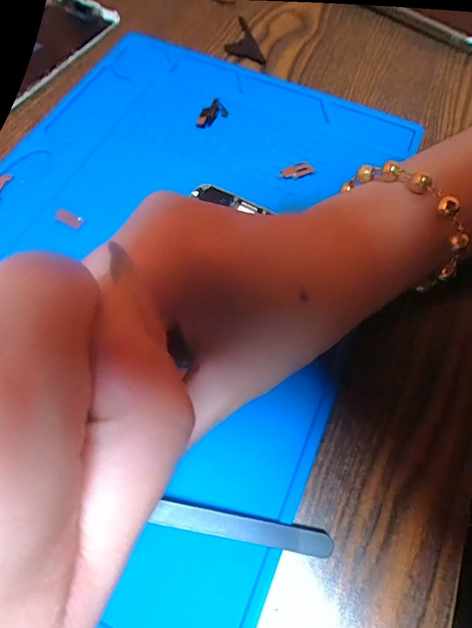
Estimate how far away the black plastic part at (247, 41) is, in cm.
29.2
